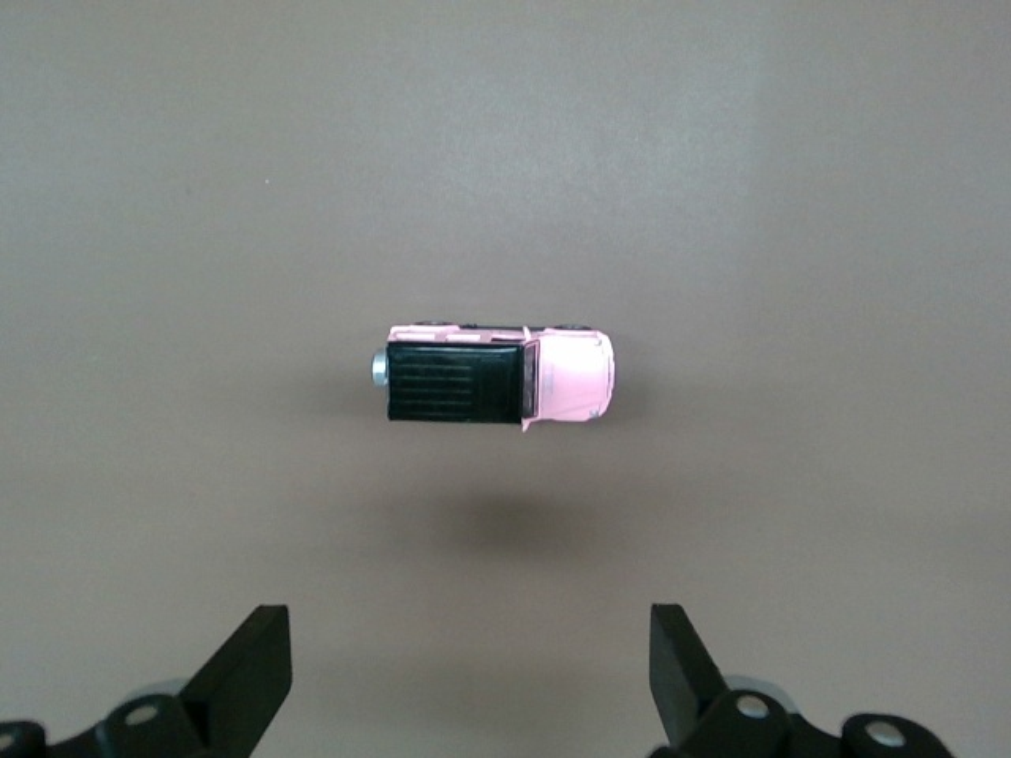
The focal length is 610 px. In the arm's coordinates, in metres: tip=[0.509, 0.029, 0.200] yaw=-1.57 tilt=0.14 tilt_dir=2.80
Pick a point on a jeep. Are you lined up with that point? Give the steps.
Jeep: at (499, 376)
Going straight down, the gripper lands at: (509, 413)
Offset right in the image ≈ -0.002 m
Offset up in the image ≈ 0.032 m
Image right, in the arm's axes = (cos(yaw), sin(yaw)) = (cos(-1.57), sin(-1.57)) = (0.001, -1.000)
Image up, in the arm's axes = (-sin(yaw), cos(yaw)) = (1.000, 0.001)
Move = offset right * image right + offset up * image up = -0.002 * (0.001, -1.000) + 0.032 * (1.000, 0.001) = (0.032, 0.002) m
New position = tip + move = (0.509, 0.029) + (0.032, 0.002) = (0.541, 0.031) m
Length of the move = sqrt(0.032^2 + 0.002^2) = 0.032 m
Lined up (within 0.02 m)? 0.032 >= 0.02, so no
